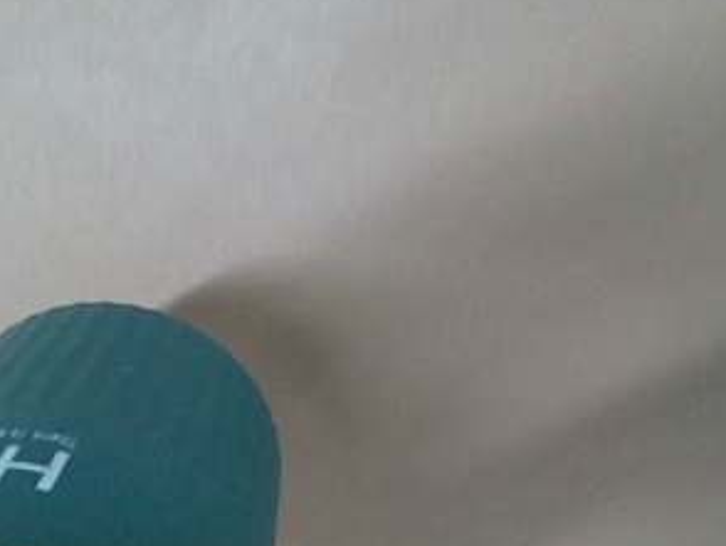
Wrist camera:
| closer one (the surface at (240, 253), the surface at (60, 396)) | The surface at (60, 396). |
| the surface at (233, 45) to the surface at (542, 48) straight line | 80 mm. |
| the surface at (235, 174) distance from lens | 261 mm. |
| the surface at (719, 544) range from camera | 270 mm. |
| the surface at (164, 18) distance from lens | 255 mm. |
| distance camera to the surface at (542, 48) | 249 mm. |
